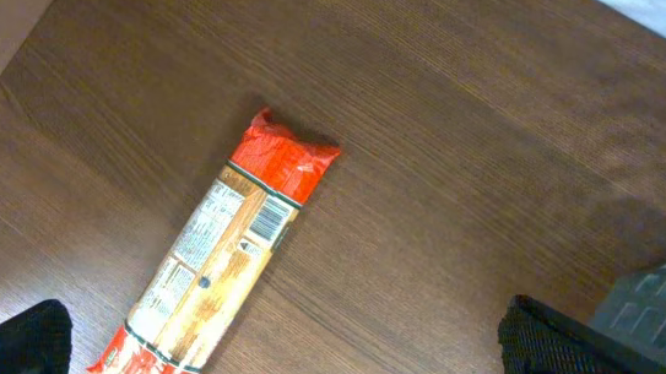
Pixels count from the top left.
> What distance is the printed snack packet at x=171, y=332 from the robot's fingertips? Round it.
0.31m.
